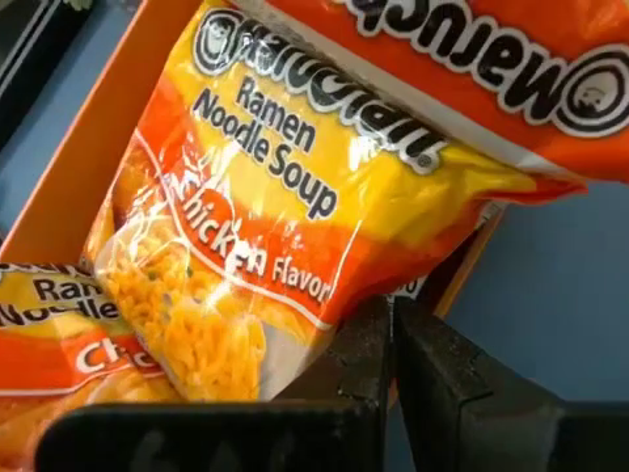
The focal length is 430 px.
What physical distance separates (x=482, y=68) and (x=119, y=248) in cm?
11.6

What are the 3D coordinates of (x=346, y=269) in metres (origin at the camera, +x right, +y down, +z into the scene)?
(0.007, 0.007, 0.089)

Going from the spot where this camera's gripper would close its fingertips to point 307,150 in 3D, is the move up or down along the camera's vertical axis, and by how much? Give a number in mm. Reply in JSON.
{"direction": "up", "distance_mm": 40}

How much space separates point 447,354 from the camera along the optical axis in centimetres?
7.0

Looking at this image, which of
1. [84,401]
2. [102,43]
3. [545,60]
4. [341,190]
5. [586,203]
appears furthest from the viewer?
[102,43]

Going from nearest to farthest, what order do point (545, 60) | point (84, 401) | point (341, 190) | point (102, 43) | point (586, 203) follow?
1. point (545, 60)
2. point (341, 190)
3. point (84, 401)
4. point (586, 203)
5. point (102, 43)

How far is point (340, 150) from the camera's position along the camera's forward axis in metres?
0.092

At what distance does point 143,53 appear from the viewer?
159 millimetres

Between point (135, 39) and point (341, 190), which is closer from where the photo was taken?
point (341, 190)

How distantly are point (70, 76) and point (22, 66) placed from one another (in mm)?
31

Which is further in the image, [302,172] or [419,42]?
[302,172]

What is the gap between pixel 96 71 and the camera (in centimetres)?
29.4

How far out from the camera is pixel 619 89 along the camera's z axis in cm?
6.7

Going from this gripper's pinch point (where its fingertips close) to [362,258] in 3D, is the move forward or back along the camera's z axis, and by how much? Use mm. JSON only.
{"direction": "back", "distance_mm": 21}

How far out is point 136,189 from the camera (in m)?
0.137

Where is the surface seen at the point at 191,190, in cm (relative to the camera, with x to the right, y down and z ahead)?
(-3.3, -1.2, 11.9)

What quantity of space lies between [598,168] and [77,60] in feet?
1.095

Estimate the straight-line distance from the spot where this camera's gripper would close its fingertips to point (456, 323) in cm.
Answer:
6.4

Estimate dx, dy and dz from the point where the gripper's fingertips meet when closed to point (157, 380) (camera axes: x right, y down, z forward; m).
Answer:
(-0.062, 0.019, 0.011)

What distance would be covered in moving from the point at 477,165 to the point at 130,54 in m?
0.133

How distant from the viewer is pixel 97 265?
146 mm

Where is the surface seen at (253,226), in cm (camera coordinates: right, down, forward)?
(-1.4, -0.2, 10.5)

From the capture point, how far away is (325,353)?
0.240 ft

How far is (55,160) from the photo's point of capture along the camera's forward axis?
157 mm

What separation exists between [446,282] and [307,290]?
52 millimetres

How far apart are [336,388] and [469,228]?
5.0 cm

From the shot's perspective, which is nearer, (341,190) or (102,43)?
(341,190)
